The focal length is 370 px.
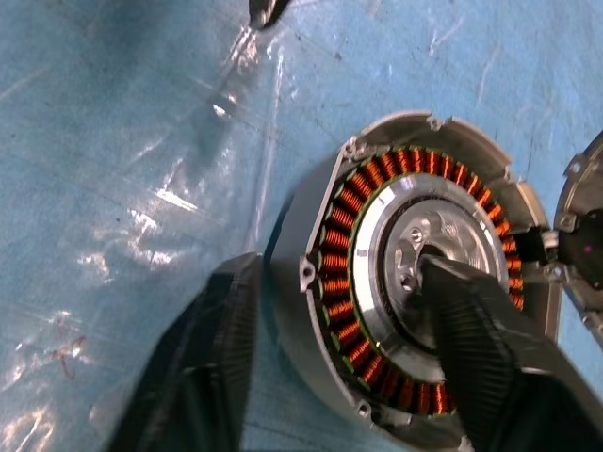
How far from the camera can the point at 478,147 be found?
0.402ft

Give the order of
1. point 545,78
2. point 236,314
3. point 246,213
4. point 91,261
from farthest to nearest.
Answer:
point 545,78 → point 246,213 → point 91,261 → point 236,314

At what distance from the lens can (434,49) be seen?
169mm

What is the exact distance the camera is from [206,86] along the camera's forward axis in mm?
117

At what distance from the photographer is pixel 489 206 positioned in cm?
12.6

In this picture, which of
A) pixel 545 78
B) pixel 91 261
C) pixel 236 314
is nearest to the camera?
pixel 236 314

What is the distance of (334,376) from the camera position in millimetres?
87

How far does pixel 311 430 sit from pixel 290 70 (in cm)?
11.9

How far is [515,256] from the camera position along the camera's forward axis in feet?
0.413

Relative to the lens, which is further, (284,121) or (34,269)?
(284,121)

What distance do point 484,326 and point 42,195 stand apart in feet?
0.344

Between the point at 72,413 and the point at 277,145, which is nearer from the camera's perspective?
the point at 72,413

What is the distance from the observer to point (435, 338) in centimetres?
9.4

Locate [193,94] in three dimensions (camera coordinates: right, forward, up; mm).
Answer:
(-32, 114, 41)

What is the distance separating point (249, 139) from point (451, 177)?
0.067 m

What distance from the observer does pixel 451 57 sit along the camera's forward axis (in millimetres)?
173

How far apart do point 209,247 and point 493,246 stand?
0.089 meters

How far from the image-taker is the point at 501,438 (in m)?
0.066

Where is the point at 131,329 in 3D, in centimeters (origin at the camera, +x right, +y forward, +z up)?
(-4.3, 9.6, -2.6)

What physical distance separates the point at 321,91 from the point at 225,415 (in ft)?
0.365

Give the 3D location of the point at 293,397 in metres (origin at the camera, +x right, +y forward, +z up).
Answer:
(-0.001, 0.110, -0.050)

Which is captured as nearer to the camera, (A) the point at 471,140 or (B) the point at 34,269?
(B) the point at 34,269

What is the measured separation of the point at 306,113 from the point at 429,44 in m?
0.080
